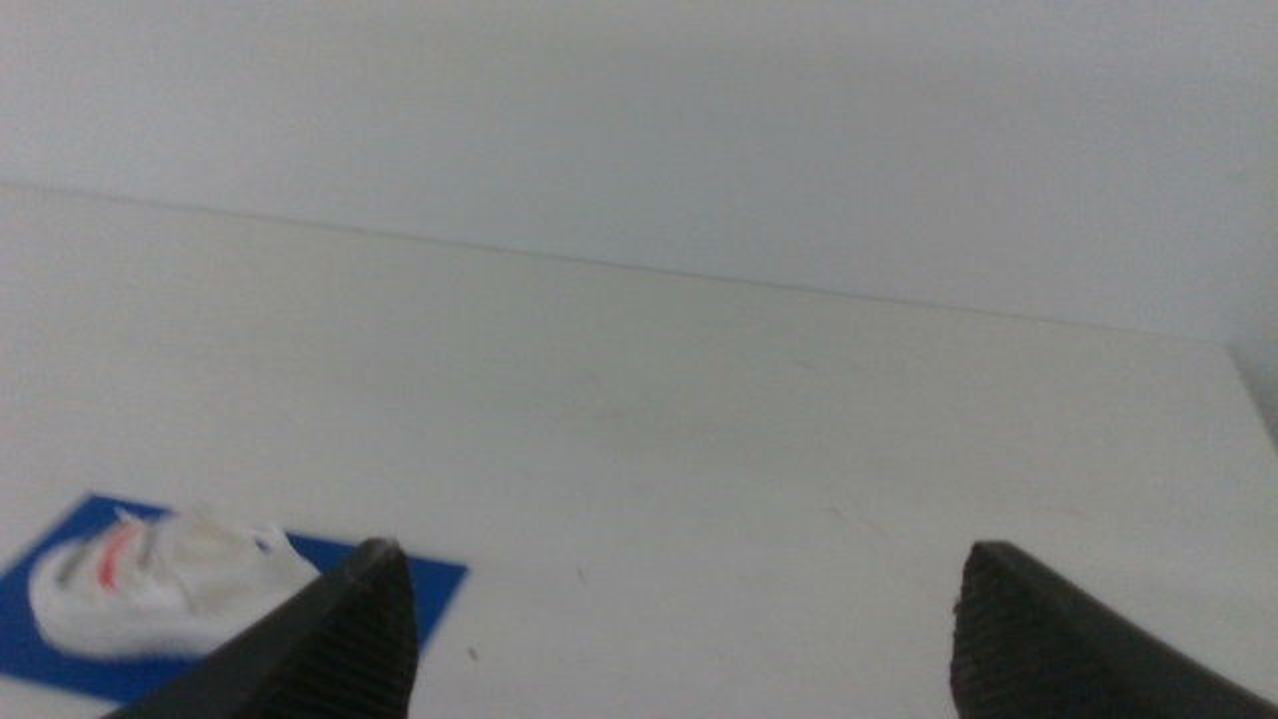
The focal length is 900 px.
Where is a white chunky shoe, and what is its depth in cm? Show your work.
Location: (152, 590)
Edge pixels: (171, 516), (175, 656)
Size in the image = sqrt((175 - 171)^2 + (656 - 516)^2) = 140 px
Physical size: about 5.5 cm
Depth = focal length * physical size / size in the image = 900 * 5.5 / 140 = 35.4 cm
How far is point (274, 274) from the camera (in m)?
0.631
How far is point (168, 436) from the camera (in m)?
0.484
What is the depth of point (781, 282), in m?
0.638
